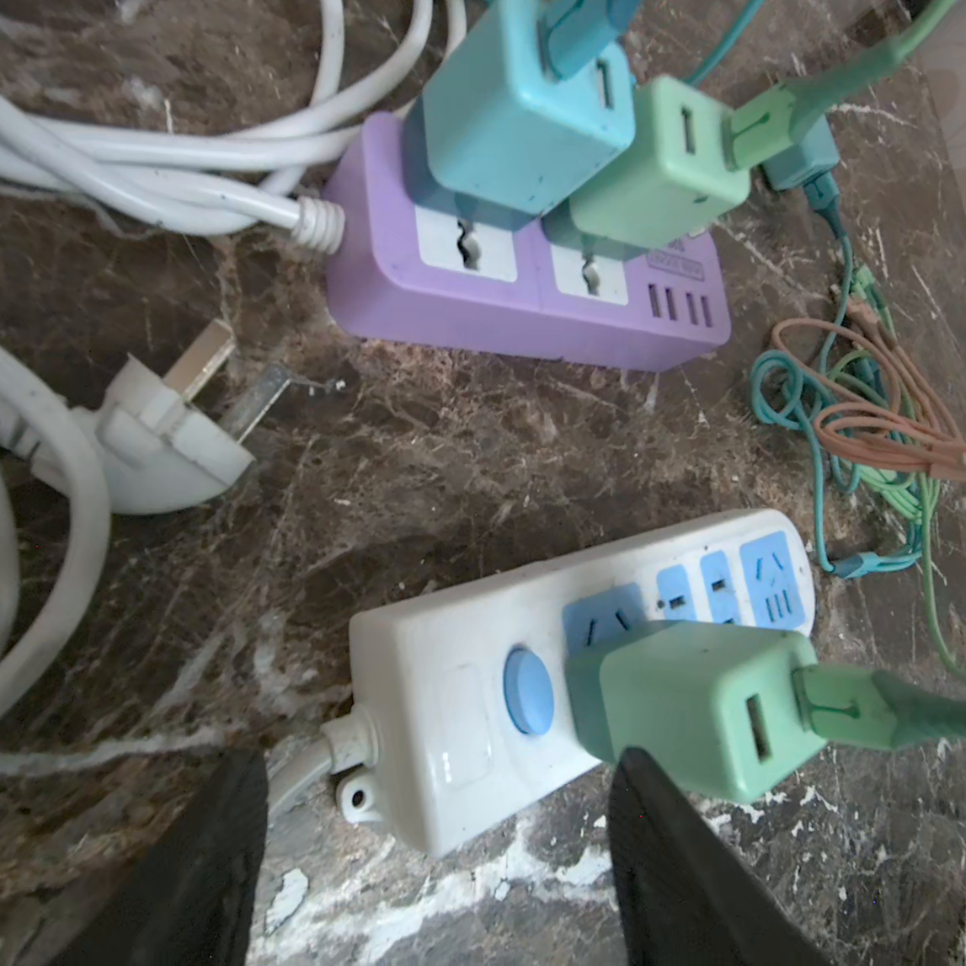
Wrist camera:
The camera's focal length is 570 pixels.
Horizontal move in the image needed to bring the green adapter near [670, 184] to the teal charger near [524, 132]: left.
Of the two objects the white power strip near [456, 767] and the purple power strip near [395, 297], the closer one to the fingertips is the white power strip.
the on-screen vertical direction for getting the green adapter to the white power strip near [456, 767] is down
